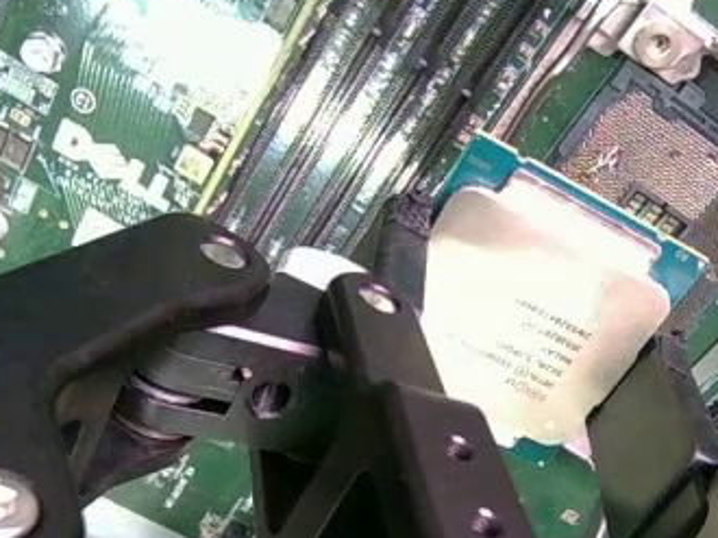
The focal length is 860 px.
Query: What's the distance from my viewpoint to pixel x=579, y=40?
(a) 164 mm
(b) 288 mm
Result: a
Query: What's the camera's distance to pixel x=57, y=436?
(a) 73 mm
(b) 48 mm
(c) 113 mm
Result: a
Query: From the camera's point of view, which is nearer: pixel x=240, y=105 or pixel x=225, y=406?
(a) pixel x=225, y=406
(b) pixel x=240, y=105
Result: a
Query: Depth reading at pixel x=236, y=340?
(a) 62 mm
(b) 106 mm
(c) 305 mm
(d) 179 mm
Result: b
